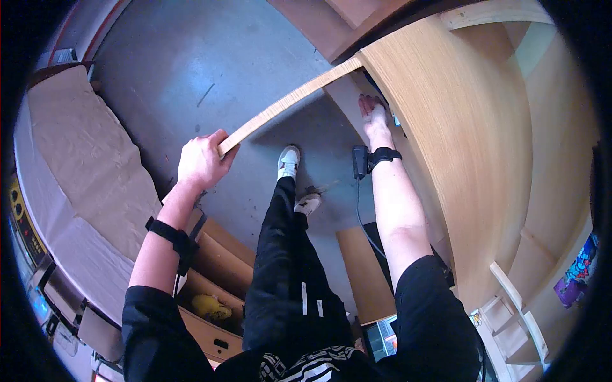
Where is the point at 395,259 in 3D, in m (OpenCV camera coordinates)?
(0.135, 0.106, 0.266)

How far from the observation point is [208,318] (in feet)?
2.803

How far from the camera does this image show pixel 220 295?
0.924m

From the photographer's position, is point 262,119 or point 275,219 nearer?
point 262,119

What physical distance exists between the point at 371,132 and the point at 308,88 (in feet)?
0.701

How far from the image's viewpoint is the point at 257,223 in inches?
48.77

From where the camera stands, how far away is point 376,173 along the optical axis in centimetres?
37.3

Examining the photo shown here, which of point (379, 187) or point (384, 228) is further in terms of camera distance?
point (379, 187)

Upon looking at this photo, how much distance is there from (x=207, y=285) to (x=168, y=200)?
882 mm

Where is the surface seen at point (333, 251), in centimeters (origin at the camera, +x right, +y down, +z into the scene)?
(18.3, 42.4, 130.4)

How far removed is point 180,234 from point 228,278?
34.47 inches

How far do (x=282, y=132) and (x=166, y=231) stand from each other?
0.864m

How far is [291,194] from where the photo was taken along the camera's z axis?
935 millimetres

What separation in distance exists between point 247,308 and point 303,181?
2.447ft

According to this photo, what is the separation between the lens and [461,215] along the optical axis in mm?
372

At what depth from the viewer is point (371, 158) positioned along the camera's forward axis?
0.392m

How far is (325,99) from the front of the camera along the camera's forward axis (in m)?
0.922

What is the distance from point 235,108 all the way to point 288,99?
0.867 m

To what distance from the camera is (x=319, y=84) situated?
0.271m

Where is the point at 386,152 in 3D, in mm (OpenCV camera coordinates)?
(162, -79, 371)

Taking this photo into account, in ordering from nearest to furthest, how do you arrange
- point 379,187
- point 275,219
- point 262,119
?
1. point 262,119
2. point 379,187
3. point 275,219

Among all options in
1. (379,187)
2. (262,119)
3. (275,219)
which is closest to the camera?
(262,119)
